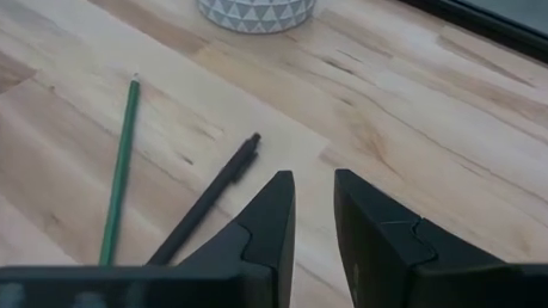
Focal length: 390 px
how far r the fingers from the black pen at (x=210, y=198)
Answer in centimetres. Tell me briefly.
=> Looks like 16.3 cm.
